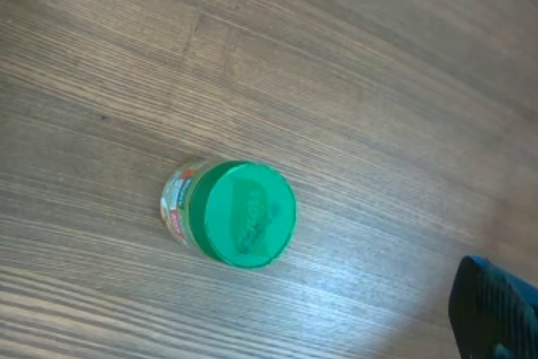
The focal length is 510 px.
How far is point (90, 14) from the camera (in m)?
0.373
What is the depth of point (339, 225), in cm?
43.9
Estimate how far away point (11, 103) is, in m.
0.347
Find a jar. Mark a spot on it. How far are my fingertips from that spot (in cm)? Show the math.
Where the fingertips would meet: at (192, 285), depth ≈ 9.5 cm
Jar: at (230, 205), depth ≈ 30.9 cm
Forward = object depth - fingertip depth = 30.9 - 9.5 = 21.4 cm
Right of the fingertips ≈ 2.1 cm
Down from the fingertips ≈ 2.7 cm
Total distance = √(forward² + right² + down²) = √(21.4² + 2.1² + 2.7²) = 21.7 cm
